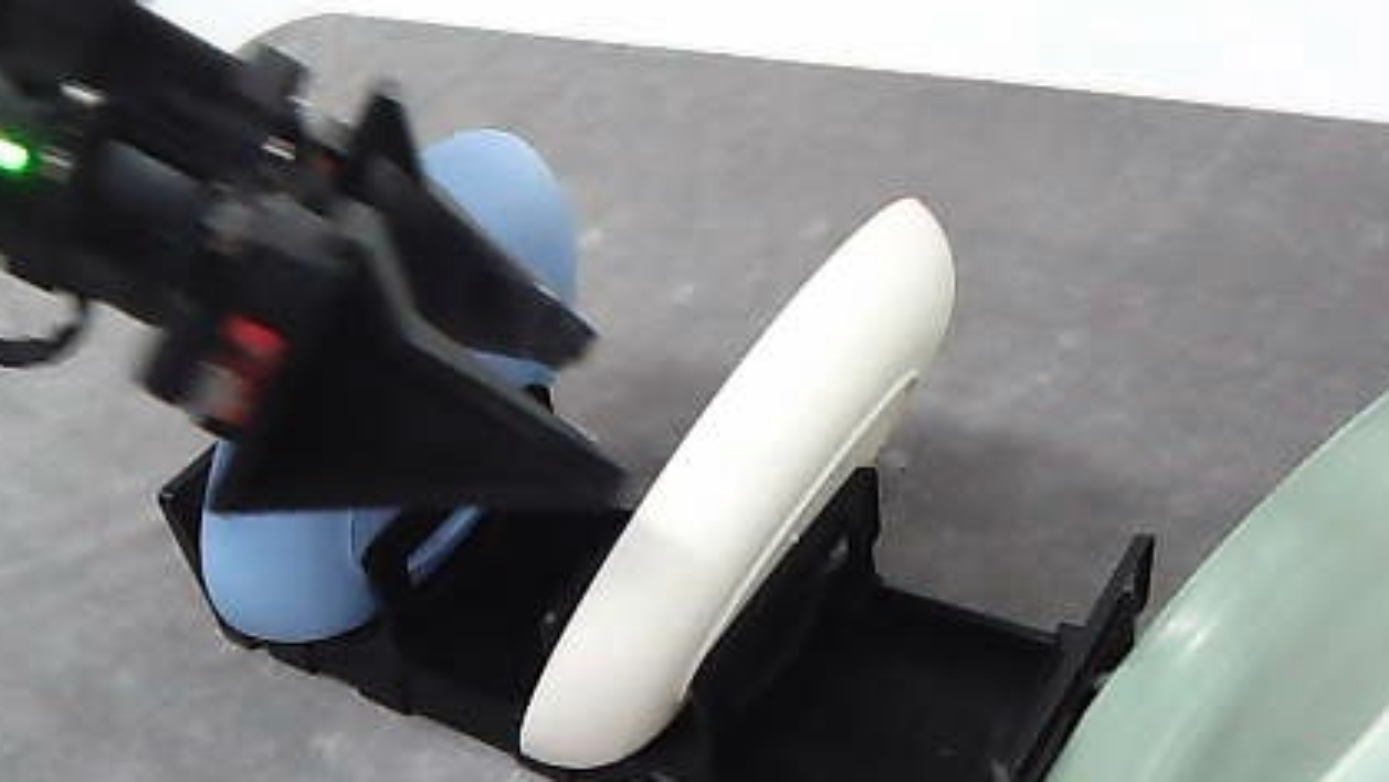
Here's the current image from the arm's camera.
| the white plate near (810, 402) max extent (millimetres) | 174 |
